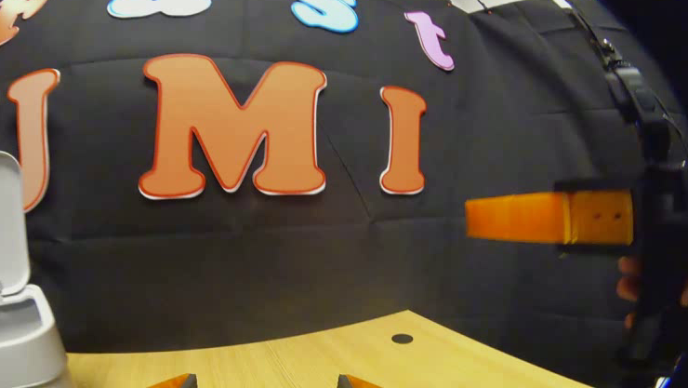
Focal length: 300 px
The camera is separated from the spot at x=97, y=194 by 421mm.
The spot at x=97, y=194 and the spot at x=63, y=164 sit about 107mm from each other.
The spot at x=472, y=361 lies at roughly 561mm from the camera.
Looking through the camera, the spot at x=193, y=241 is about 528mm away.
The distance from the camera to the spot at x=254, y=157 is 576mm.
